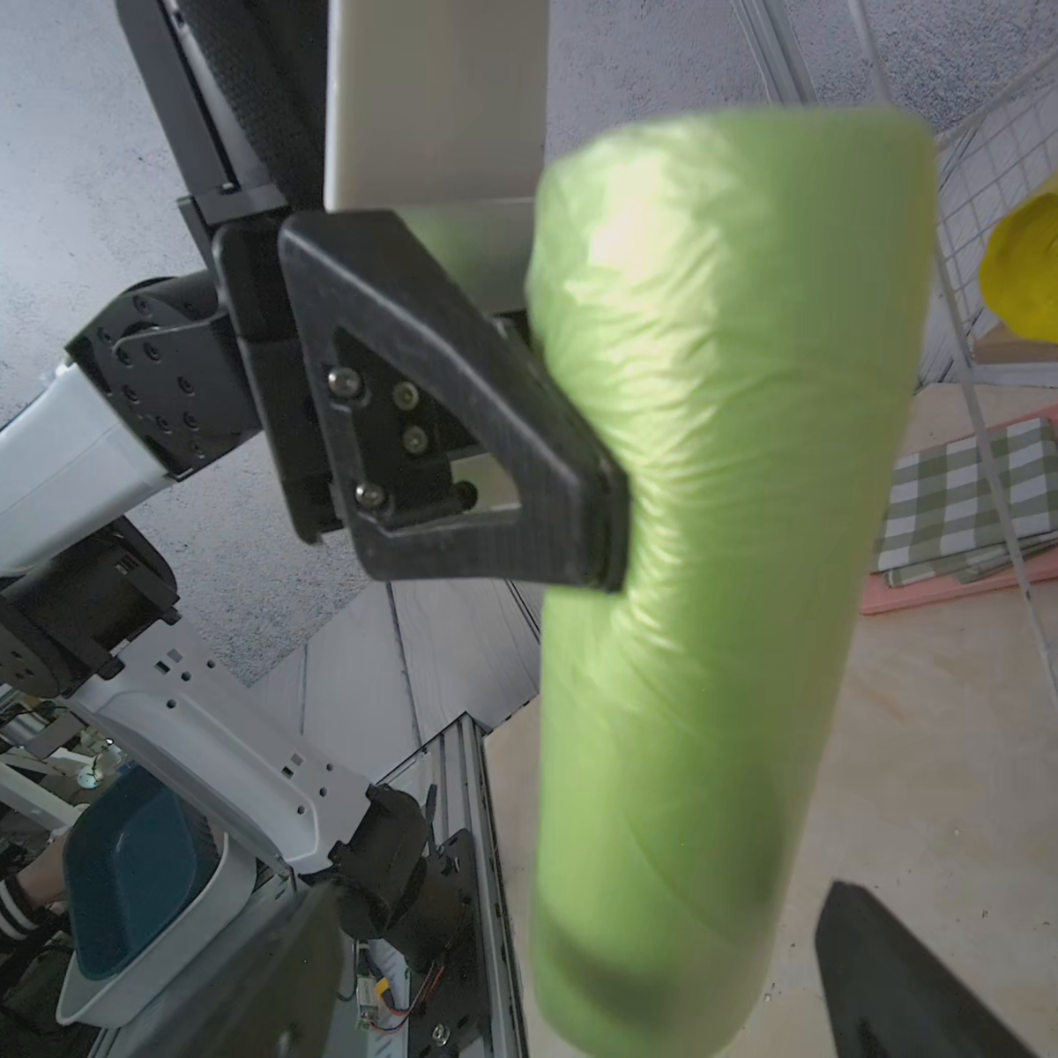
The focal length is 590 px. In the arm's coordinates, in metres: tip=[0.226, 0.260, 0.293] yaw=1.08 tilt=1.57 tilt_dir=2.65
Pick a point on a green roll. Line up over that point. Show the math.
Green roll: pixel (727, 288)
Where the gripper would land: (587, 901)
Gap right in the picture ~ 0.056 m
Gap up in the picture ~ -0.004 m
Picture right, in the arm's axes = (cos(yaw), sin(yaw)) = (cos(1.08), sin(1.08)) = (0.471, 0.882)
Picture up, in the arm's axes = (-sin(yaw), cos(yaw)) = (-0.882, 0.471)
Move = gap right * picture right + gap up * picture up = 0.056 * (0.471, 0.882) + (-0.004) * (-0.882, 0.471) = (0.030, 0.048) m
Target = tip + move = (0.226, 0.260) + (0.030, 0.048) = (0.256, 0.308) m
Distance to move = sqrt(0.030**2 + 0.048**2) = 0.057 m
Already lined up (within 0.02 m)? 0.057 >= 0.02, so no
